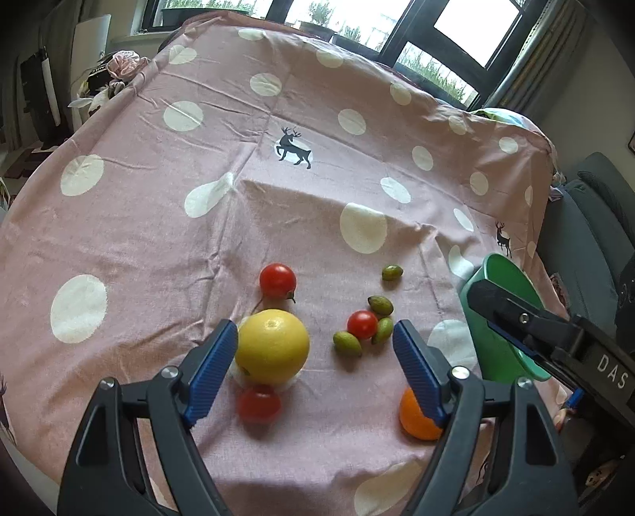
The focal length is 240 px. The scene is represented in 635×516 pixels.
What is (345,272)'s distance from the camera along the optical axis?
26.6 centimetres

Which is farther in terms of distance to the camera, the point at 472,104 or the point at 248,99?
the point at 472,104

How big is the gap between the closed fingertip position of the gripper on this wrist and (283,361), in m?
0.038

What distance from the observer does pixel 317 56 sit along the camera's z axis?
415 mm

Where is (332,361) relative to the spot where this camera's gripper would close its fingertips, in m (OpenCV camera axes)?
(0.013, 0.055, 0.070)

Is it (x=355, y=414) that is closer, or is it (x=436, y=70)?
(x=355, y=414)

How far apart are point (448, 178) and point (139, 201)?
2.110 feet

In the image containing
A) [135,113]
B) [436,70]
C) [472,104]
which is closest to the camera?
[135,113]

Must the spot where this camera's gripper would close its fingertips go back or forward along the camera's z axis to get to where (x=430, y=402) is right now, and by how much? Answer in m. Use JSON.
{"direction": "back", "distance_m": 0.064}

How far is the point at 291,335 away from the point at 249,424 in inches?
2.99

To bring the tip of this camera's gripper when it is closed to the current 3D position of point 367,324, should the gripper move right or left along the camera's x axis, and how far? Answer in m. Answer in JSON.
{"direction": "right", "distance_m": 0.045}

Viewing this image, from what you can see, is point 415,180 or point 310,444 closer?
point 310,444

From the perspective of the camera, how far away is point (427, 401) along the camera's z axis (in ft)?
0.225

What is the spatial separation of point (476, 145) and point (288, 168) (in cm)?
58.7

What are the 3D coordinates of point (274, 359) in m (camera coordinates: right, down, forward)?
(-0.027, 0.062, 0.141)

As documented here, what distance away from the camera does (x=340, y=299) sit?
24.4 cm

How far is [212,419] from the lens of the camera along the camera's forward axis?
0.121m

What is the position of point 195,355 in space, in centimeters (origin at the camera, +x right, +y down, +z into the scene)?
(-4.8, 3.8, 8.2)

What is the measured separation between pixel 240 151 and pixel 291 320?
0.888 feet

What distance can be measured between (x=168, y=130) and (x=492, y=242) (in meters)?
0.728

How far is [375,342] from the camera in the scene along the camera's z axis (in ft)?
0.712

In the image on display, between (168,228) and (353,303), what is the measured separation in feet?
0.681

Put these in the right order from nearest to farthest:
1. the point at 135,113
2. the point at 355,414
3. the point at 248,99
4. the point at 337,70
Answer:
the point at 355,414 < the point at 135,113 < the point at 248,99 < the point at 337,70

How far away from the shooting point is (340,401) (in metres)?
0.179

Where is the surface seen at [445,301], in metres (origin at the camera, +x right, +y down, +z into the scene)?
(0.153, 0.050, 0.262)

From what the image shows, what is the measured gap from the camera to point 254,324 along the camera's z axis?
0.152m

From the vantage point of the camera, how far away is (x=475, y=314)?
0.781ft
